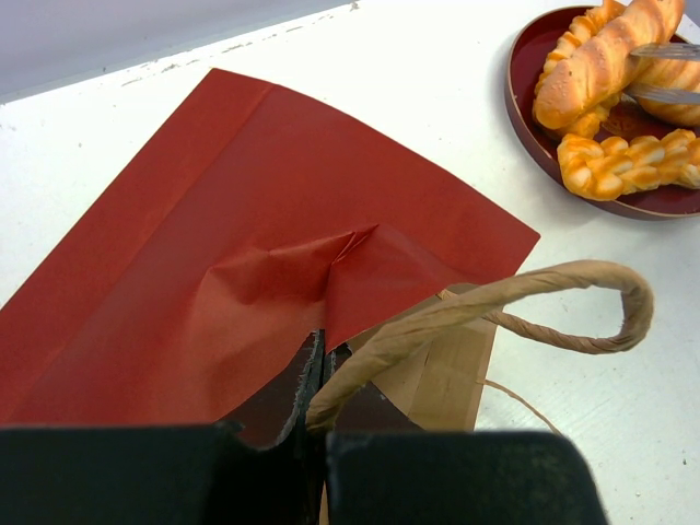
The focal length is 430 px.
How long would a straight line from the spot at (x=128, y=27) to the spot at (x=487, y=60) be (mm)? Answer in a sentence.
They're about 399 millimeters apart.
which of the spot at (x=623, y=188) and the spot at (x=487, y=60) does the camera see from farther away
Answer in a sentence.
It's the spot at (x=487, y=60).
Let me know the depth of the spot at (x=203, y=33). Answer in mm. Tell me briefly.
Roughly 468 millimeters from the viewpoint.
What's the depth of the spot at (x=561, y=84) in this frame (mm)? Tell me briefly.
Roughly 415 millimeters.
How much distance separates the camera from the spot at (x=128, y=27) (mm)? Answer in a sentence.
The spot at (x=128, y=27) sits about 433 millimeters away.
Checking: how far is the spot at (x=561, y=84) from the spot at (x=623, y=188) (mm)? Tell me briefly.
Around 119 millimeters.
Distance, the spot at (x=548, y=183) to the spot at (x=203, y=33) (mm)? Answer in a sentence.
I'd say 411 millimeters.
Is the spot at (x=548, y=183) less than 870 millimeters from the camera?
yes
